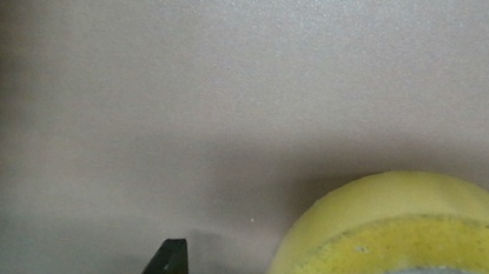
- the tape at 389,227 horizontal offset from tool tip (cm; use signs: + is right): 3.2
